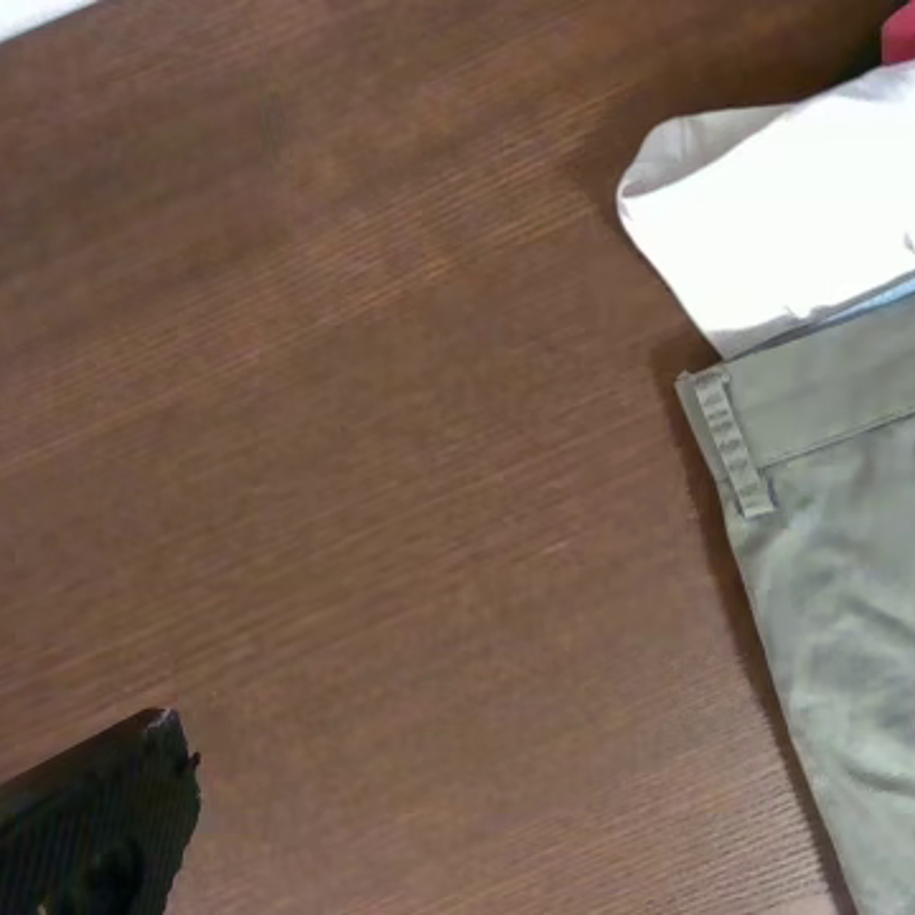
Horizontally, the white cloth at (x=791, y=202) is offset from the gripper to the right.
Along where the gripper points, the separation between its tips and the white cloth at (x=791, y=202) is 8 inches.
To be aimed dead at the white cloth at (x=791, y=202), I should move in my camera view up.
